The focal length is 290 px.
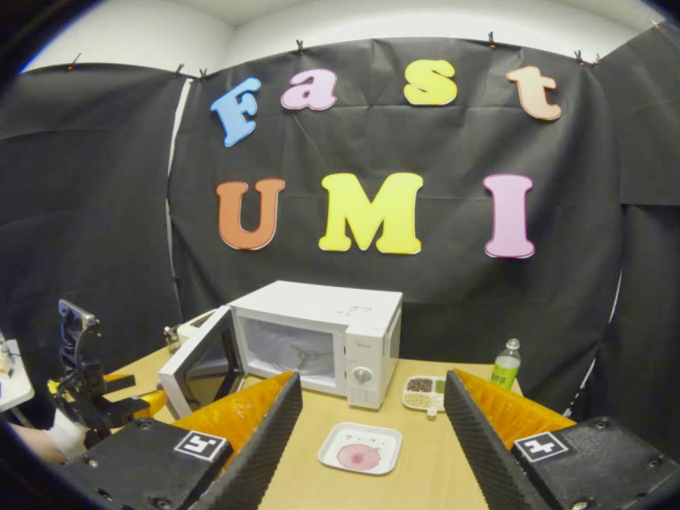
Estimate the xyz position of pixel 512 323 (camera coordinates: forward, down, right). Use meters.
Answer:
(0.816, 0.265, 0.586)

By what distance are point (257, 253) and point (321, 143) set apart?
1.752ft

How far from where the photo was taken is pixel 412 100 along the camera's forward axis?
0.842 m

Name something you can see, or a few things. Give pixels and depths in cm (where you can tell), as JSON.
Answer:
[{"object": "microwave", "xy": [327, 340]}, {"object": "tray", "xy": [359, 447], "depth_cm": 46.3}]

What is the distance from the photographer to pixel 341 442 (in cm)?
47.8

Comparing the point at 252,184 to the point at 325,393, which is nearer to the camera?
the point at 325,393

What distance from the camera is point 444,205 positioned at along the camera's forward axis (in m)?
0.864

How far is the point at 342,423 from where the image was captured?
53.4 centimetres

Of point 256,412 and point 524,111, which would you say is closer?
point 256,412

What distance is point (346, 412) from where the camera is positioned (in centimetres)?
59.5

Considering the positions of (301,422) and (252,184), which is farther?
(252,184)

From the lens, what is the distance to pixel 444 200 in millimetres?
863

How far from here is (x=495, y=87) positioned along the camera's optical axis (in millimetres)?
724

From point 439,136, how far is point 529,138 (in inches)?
12.54

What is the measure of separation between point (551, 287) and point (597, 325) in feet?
0.982

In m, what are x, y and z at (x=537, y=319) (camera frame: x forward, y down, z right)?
(0.782, 0.248, 0.675)

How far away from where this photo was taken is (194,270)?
3.940 feet

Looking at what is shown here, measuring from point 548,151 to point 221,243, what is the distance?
130.5cm
